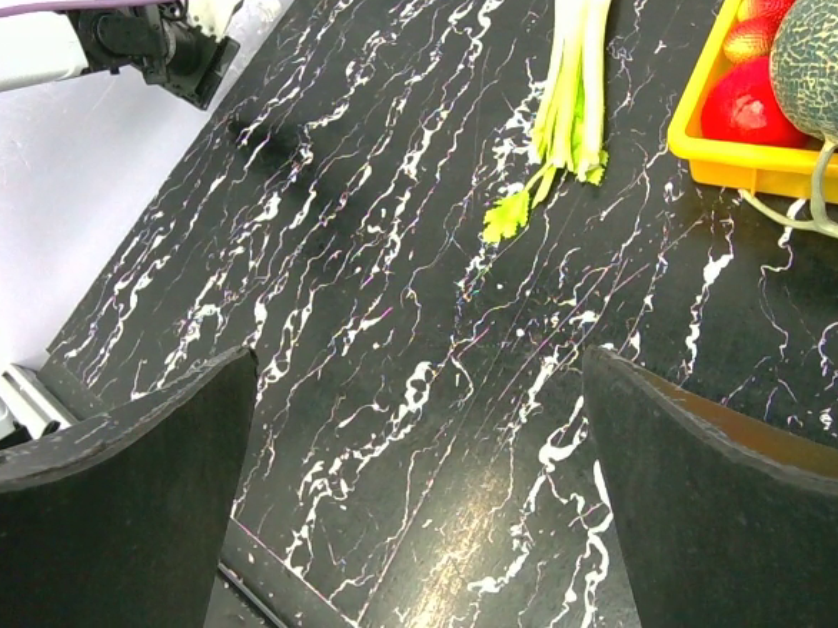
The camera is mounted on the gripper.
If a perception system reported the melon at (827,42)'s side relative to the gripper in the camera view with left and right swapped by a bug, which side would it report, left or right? left
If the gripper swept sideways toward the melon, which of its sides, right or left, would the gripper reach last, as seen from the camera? right
